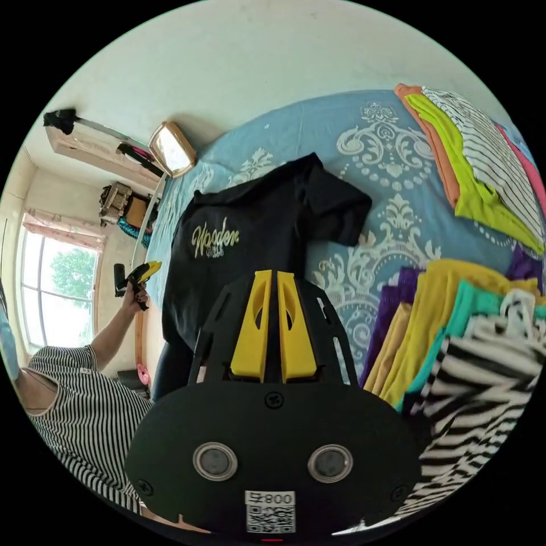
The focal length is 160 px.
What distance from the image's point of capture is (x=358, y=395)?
1.73 inches

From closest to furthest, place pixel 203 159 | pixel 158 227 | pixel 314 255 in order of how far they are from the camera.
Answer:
1. pixel 314 255
2. pixel 203 159
3. pixel 158 227

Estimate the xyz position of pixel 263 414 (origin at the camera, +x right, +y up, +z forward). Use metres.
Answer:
(-0.004, -0.044, 0.040)

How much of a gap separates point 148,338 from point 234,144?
11.535 feet

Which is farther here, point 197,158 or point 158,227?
point 158,227

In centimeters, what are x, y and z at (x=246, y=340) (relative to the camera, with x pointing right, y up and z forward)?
(-1.3, -2.9, 7.0)

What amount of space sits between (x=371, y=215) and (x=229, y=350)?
0.931ft

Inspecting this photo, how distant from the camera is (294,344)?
0.227 feet

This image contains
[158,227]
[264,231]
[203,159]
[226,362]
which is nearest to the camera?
[226,362]

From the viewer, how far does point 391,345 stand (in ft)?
0.55

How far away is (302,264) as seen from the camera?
284mm

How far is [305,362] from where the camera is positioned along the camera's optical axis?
0.204 ft

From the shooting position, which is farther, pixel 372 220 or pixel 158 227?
pixel 158 227

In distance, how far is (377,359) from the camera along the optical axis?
0.583 feet

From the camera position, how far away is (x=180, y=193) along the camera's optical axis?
2.459 feet

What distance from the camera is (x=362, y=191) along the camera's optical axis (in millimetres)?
242

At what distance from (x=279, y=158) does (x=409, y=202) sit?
1.124 feet

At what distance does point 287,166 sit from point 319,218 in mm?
159

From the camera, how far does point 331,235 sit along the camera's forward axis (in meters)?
0.25

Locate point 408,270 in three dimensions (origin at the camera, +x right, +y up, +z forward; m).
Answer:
(0.191, 0.011, 0.181)

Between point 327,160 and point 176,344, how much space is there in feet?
2.35

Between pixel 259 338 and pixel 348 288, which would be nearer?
pixel 259 338

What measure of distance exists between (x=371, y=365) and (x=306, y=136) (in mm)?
535
